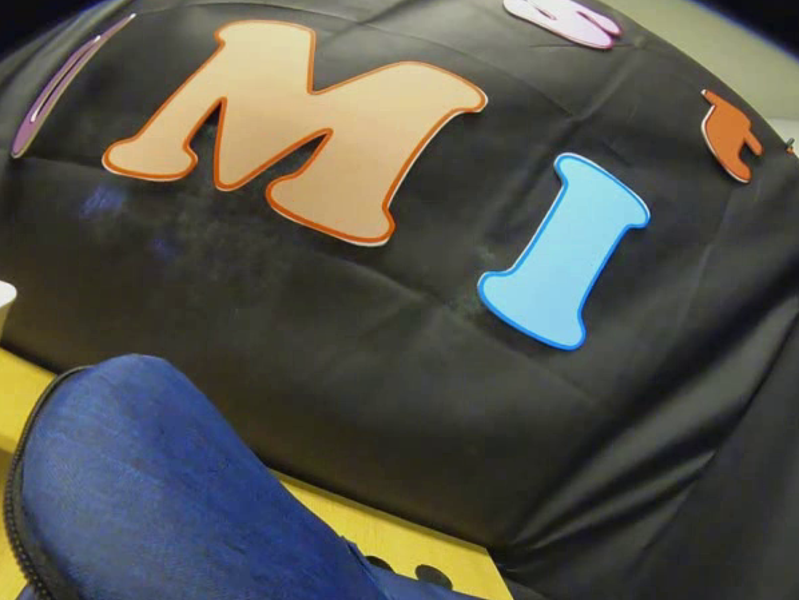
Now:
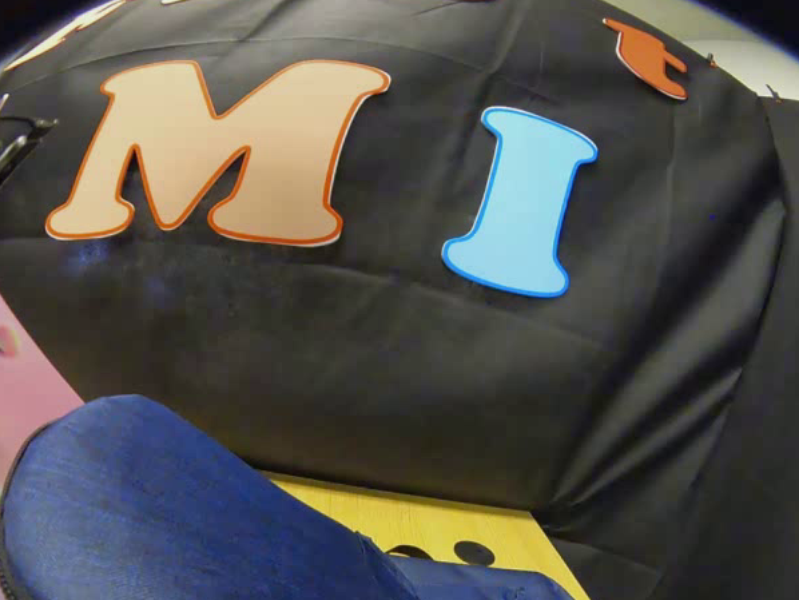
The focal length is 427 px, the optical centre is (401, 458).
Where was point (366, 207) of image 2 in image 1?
[422, 220]
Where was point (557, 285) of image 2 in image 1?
[574, 339]
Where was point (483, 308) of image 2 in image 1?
[500, 344]
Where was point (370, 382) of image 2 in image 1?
[372, 392]
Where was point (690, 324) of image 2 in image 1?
[682, 398]
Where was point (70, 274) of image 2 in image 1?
[107, 211]
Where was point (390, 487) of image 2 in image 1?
[362, 499]
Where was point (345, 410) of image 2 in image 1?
[339, 415]
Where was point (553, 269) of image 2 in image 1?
[575, 322]
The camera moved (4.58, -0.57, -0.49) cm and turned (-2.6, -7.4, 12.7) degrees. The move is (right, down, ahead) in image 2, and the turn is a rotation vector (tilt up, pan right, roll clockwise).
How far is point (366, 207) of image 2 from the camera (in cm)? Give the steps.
Same point in image 1: (422, 220)
Lens distortion: too large to triangulate
Depth by eye ≈ 40.8 cm
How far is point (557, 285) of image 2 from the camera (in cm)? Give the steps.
Same point in image 1: (574, 339)
Lens distortion: too large to triangulate
Depth by eye ≈ 47.9 cm
